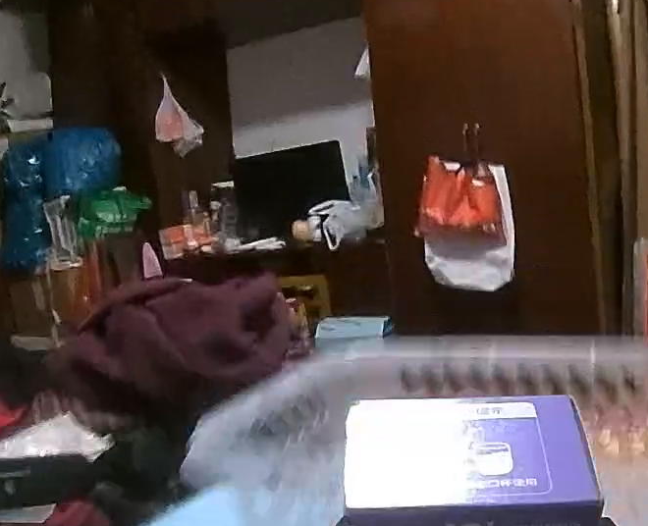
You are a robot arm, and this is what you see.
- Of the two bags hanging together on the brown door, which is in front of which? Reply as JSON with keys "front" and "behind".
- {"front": "red bag", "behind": "white bag"}
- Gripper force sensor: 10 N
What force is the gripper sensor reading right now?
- 10 N
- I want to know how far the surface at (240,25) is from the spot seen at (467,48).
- 125 centimetres
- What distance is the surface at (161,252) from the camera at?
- 337 centimetres
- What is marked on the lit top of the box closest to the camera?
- a cup-like drawing and some writing
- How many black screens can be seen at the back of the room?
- one
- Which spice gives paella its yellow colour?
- saffron
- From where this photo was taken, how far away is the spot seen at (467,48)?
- 248 centimetres
